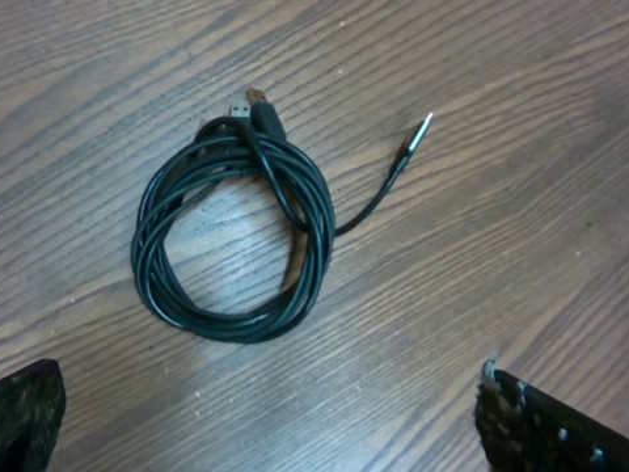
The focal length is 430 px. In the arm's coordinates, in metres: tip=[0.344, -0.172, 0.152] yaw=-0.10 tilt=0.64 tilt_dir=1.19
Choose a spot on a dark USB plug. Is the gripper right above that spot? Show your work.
Dark USB plug: at (267, 125)
Going straight down, the gripper lands at: (221, 337)
Error right in the image ~ 0.023 m
Error up in the image ~ 0.122 m
Image right, in the arm's axes = (cos(yaw), sin(yaw)) = (cos(-0.10), sin(-0.10)) = (0.995, -0.100)
Image up, in the arm's axes = (-sin(yaw), cos(yaw)) = (0.100, 0.995)
Move = error right * image right + error up * image up = 0.023 * (0.995, -0.100) + 0.122 * (0.100, 0.995) = (0.035, 0.119) m
New position = tip + move = (0.344, -0.172) + (0.035, 0.119) = (0.379, -0.053) m
Distance to move = sqrt(0.035**2 + 0.119**2) = 0.124 m
Lined up (within 0.02 m)? 0.124 >= 0.02, so no
